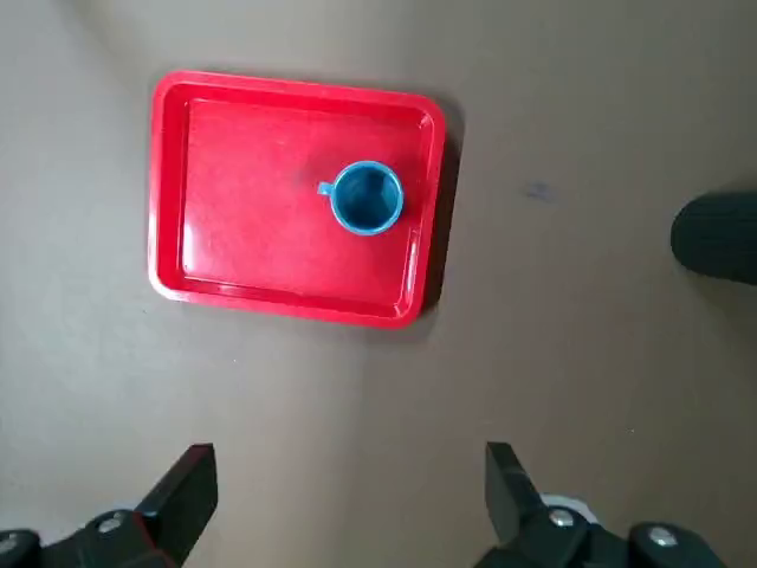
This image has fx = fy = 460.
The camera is 55.6 centimetres above the table.
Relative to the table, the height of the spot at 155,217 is 2.7 centimetres.
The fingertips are 41.2 centimetres off the table.
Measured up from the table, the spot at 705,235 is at 6.0 centimetres.
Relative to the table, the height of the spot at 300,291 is 0.0 centimetres.
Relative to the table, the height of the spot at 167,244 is 1.5 centimetres.
